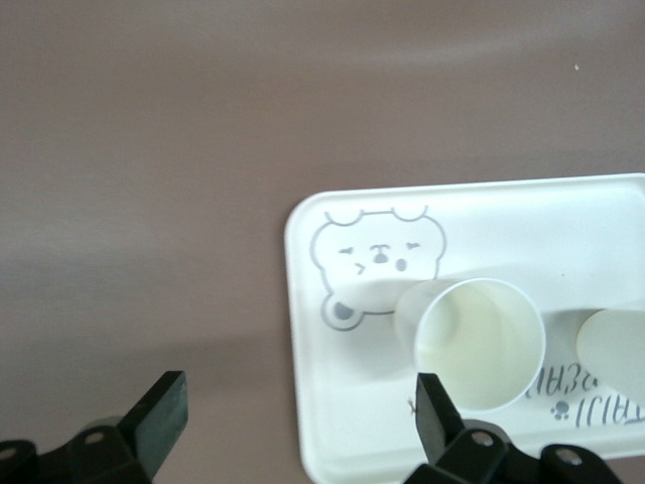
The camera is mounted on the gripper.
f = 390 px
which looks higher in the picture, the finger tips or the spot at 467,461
the finger tips

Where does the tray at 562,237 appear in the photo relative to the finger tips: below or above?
above

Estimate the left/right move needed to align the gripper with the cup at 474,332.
right: 12.5 centimetres

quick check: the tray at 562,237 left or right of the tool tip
right

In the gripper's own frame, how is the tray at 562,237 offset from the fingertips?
right: 19.8 centimetres, up: 5.7 centimetres, forward: 14.9 centimetres

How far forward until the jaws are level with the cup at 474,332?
13.6 centimetres

